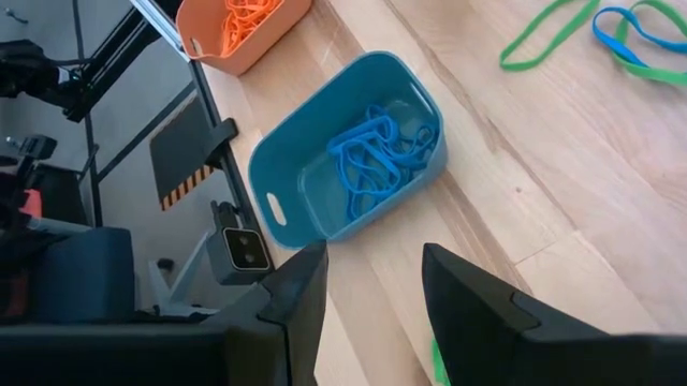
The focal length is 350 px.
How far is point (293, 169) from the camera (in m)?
0.33
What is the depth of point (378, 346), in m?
0.27
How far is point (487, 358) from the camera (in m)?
0.07
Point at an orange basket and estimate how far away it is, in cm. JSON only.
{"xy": [225, 58], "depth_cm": 37.8}
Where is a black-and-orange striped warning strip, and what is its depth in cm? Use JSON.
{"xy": [167, 203], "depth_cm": 179.4}
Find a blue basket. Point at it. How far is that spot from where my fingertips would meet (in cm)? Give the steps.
Where the fingertips would meet: pixel (377, 254), depth ≈ 10.9 cm
Blue basket: pixel (292, 167), depth ≈ 32.6 cm
Forward = object depth - fingertip depth = 32.6 - 10.9 = 21.7 cm
Right of the fingertips ≈ -5.9 cm
Down from the fingertips ≈ -4.4 cm
Distance = sqrt(forward^2 + right^2 + down^2) = sqrt(21.7^2 + (-5.9)^2 + (-4.4)^2) = 22.9 cm
